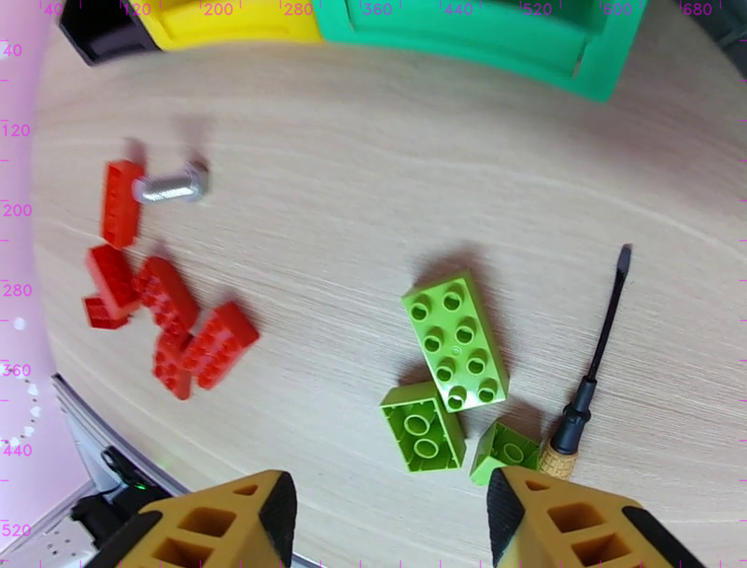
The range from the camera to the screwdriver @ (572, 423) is 17.4 cm.
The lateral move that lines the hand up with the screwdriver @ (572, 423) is 9.1 cm right.
